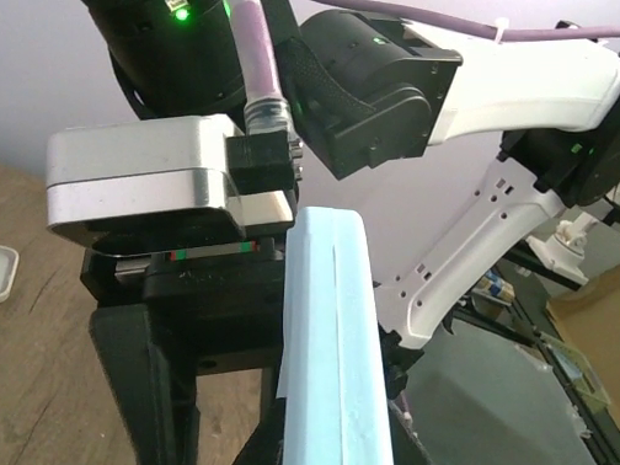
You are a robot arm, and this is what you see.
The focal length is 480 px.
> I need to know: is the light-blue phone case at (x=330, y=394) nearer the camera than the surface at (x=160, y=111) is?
yes
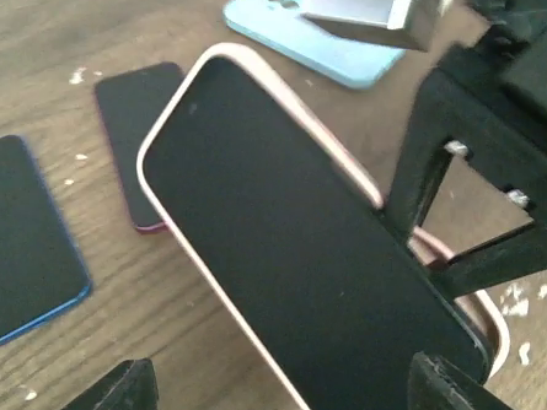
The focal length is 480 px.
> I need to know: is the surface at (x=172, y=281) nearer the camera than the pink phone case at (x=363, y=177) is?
no
